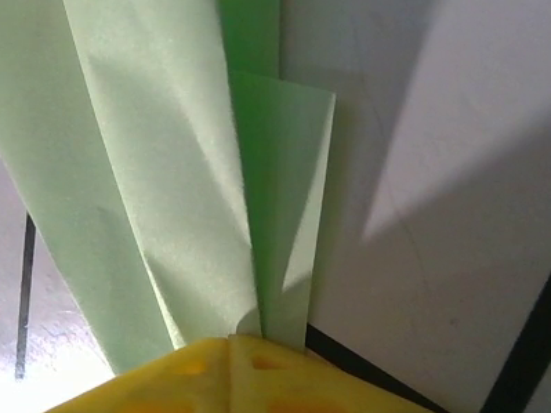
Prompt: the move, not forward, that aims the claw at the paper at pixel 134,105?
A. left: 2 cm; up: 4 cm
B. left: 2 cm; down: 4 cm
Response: A

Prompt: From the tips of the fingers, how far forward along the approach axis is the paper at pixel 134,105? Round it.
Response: 2 cm.

